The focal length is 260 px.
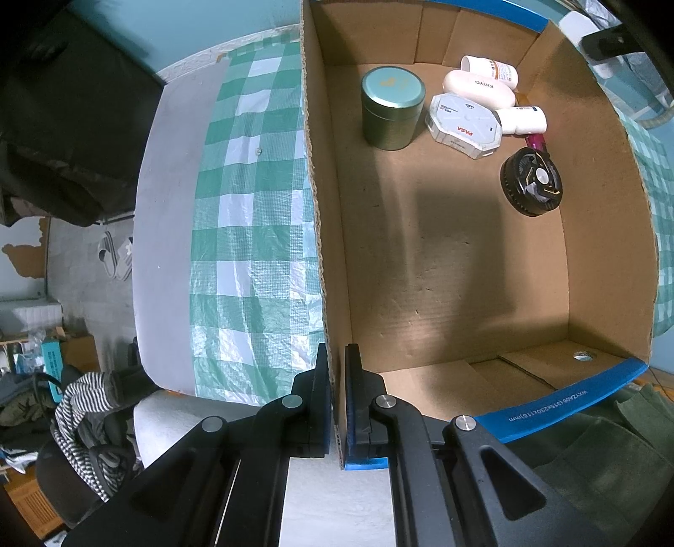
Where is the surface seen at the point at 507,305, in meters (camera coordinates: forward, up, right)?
(0.186, -0.019, 0.146)

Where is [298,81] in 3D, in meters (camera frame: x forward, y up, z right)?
(0.204, 0.206, -0.039)

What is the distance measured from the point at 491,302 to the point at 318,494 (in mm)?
434

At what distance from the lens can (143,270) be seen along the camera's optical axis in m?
0.227

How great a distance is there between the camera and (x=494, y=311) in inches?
7.37

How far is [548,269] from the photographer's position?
180 millimetres

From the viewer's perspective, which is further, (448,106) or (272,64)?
(272,64)

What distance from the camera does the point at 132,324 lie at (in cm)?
100.4

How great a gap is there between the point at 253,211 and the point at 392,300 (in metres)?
0.138

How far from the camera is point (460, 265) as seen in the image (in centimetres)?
19.0

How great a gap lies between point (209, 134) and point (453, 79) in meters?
0.248

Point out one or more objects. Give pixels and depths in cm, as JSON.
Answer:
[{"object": "cardboard box", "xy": [463, 269], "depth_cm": 18.9}, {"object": "black round fan", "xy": [530, 181], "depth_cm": 15.6}, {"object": "white oval case", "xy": [478, 86], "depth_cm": 16.1}, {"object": "green tin", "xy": [391, 107], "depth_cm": 13.7}, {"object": "octagonal white case", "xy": [463, 120], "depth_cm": 16.5}]

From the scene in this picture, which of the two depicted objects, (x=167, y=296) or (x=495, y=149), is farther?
(x=167, y=296)

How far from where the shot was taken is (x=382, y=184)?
19.4 centimetres

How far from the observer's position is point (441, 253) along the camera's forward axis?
0.627ft

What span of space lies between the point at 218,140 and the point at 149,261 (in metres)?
0.147

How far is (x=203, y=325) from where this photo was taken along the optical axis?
219mm
